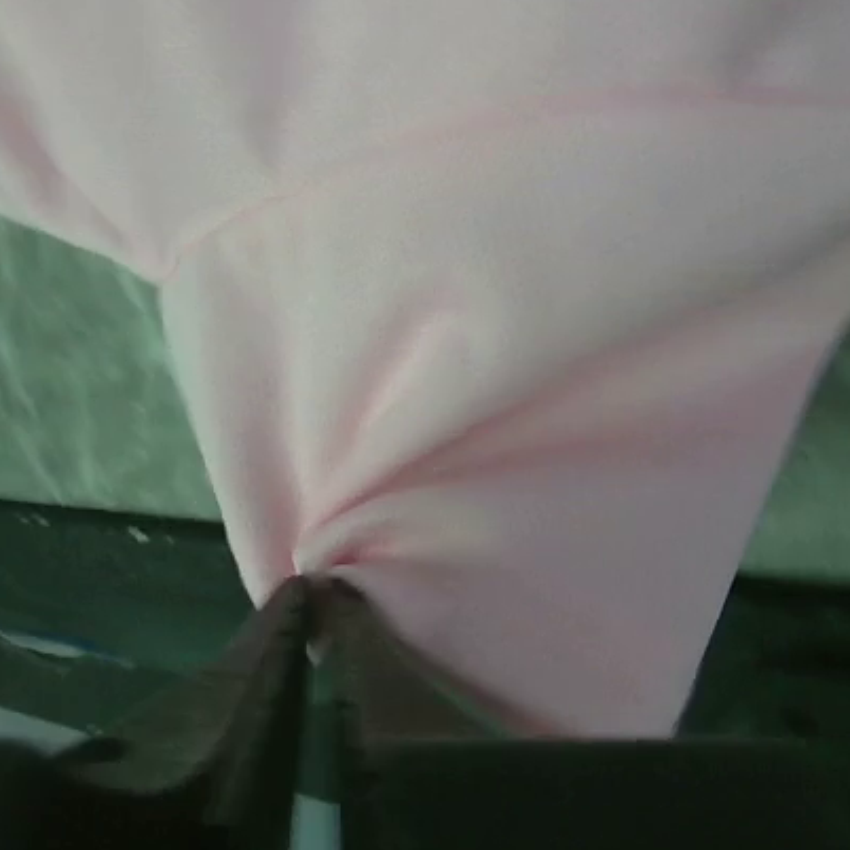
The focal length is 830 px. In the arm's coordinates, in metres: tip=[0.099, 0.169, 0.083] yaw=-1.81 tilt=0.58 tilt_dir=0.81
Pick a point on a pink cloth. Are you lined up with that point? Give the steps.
Pink cloth: at (512, 267)
Spot straight below the gripper: (386, 526)
Offset right in the image ~ 0.015 m
Offset up in the image ~ 0.050 m
Image right, in the arm's axes = (cos(yaw), sin(yaw)) = (cos(-1.81), sin(-1.81)) = (-0.237, -0.972)
Image up, in the arm's axes = (-sin(yaw), cos(yaw)) = (0.972, -0.237)
Move = offset right * image right + offset up * image up = 0.015 * (-0.237, -0.972) + 0.050 * (0.972, -0.237) = (0.045, -0.026) m
Target = tip + move = (0.099, 0.169) + (0.045, -0.026) = (0.144, 0.143) m
Length of the move = sqrt(0.045**2 + (-0.026)**2) = 0.052 m
Lined up (within 0.02 m)? 0.052 >= 0.02, so no
